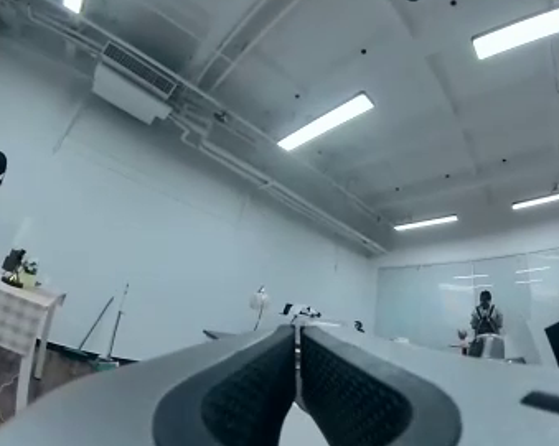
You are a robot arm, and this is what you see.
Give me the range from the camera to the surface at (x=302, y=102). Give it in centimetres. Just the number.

317.9

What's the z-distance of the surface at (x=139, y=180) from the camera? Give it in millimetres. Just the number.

2898

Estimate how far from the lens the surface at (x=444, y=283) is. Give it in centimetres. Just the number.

450.7

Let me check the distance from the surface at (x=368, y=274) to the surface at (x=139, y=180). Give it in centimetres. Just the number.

534.7

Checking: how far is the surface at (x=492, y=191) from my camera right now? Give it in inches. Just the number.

162.9

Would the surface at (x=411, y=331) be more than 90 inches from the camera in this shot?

Yes

